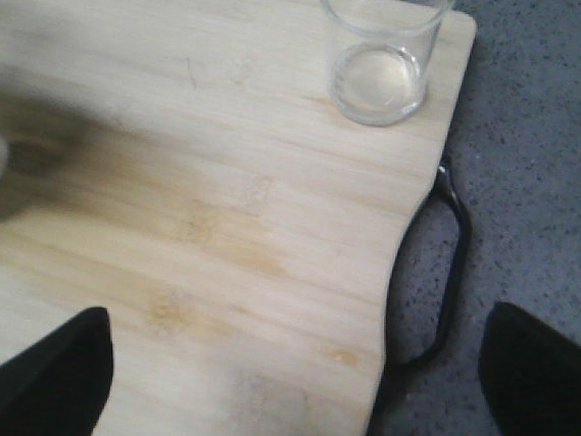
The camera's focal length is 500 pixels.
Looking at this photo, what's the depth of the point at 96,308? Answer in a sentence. The distance between the lens and the point at 96,308 is 11.3 cm.
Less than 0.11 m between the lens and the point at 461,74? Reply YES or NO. NO.
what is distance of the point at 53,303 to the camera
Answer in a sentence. In camera coordinates, the point at 53,303 has a depth of 20.0 cm.
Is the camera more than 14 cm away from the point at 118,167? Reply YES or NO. YES.
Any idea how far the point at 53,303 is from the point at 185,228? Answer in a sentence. As the crow flies, the point at 53,303 to the point at 185,228 is 5.7 cm.
